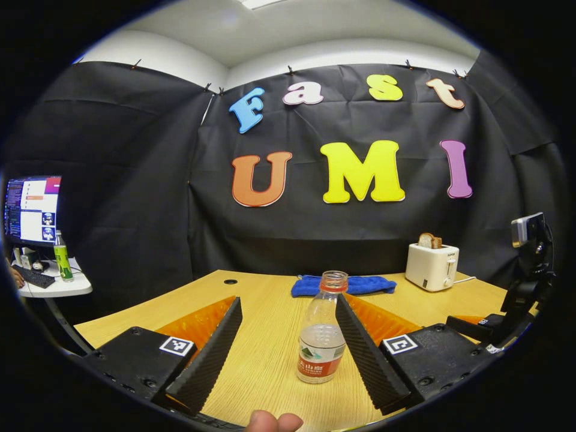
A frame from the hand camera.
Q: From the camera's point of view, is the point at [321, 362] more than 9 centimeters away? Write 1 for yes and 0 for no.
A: 1
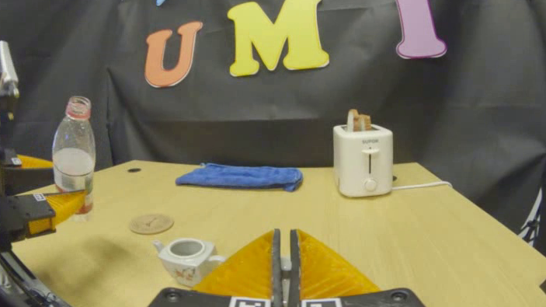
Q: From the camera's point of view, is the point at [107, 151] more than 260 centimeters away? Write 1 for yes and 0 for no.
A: 0
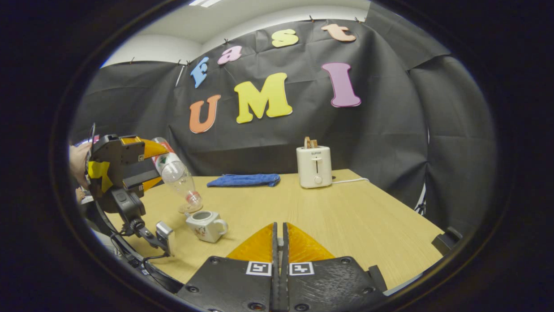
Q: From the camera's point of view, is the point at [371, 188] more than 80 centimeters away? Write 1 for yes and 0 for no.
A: 0
